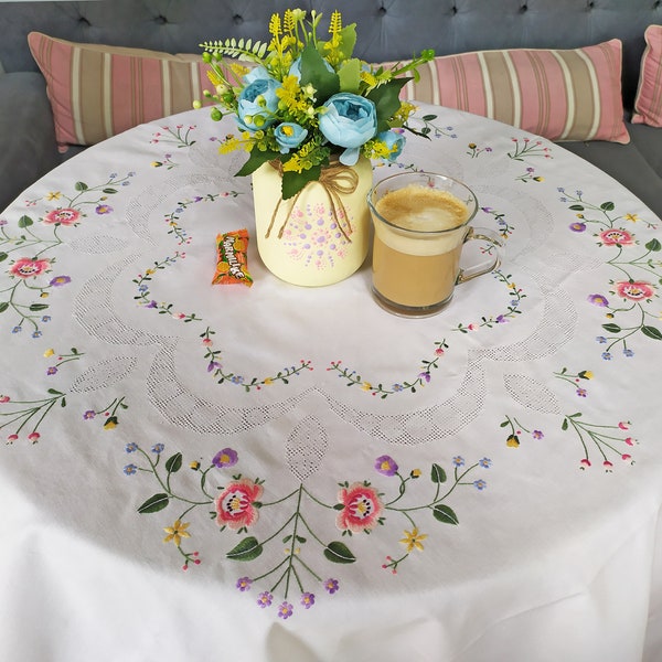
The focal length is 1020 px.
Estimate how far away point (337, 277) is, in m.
0.974
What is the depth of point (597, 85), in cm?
157.0
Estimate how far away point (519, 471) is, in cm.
81.2
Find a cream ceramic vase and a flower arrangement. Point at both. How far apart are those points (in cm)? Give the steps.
Cream ceramic vase: at (313, 224), depth ≈ 93.0 cm
Flower arrangement: at (307, 97), depth ≈ 85.3 cm
Difference across the image ≈ 9.8 cm
Depth difference = 93.0 - 85.3 = 7.7 cm
Total distance = sqrt(difference across the image^2 + depth difference^2) = sqrt(9.8^2 + 7.7^2) = 12.5 cm
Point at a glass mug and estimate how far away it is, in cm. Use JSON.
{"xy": [424, 242], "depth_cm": 89.2}
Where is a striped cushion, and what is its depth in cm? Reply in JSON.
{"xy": [533, 89], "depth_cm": 155.3}
